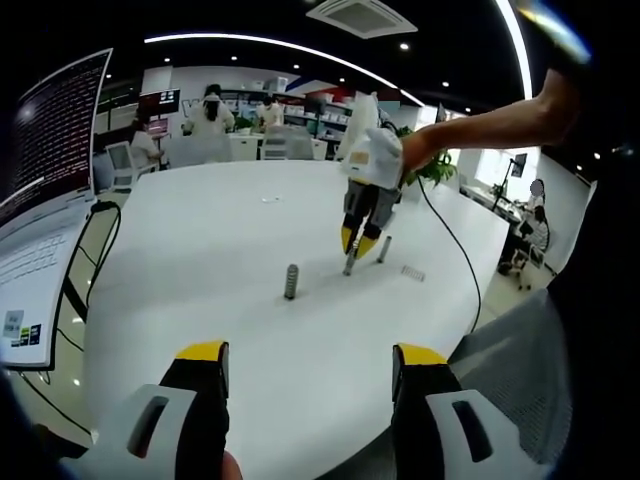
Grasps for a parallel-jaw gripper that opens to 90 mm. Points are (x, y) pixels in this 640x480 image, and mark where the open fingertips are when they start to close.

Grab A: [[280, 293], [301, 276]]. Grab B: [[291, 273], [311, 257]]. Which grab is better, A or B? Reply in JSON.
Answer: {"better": "A", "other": "misses"}

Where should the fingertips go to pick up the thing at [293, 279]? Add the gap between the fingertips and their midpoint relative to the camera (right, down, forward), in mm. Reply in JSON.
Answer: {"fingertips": [[276, 284], [305, 283]], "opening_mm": 42, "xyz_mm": [-33, 49, 293]}

